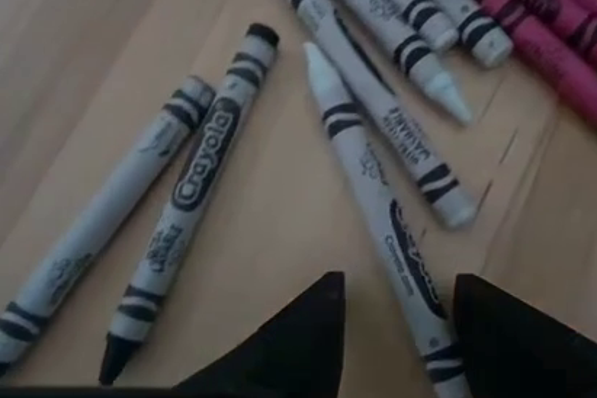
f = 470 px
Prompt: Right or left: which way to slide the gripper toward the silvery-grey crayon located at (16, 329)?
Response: Left.

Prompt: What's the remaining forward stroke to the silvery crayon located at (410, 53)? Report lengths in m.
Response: 0.025 m.

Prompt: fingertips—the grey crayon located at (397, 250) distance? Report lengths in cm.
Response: 1.2 cm.

